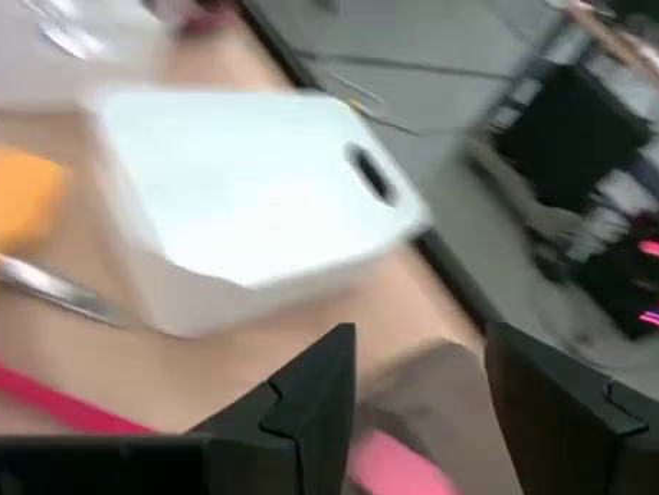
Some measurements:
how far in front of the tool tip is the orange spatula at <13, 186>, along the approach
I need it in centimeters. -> 17.2
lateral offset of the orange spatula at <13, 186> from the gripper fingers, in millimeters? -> left 223
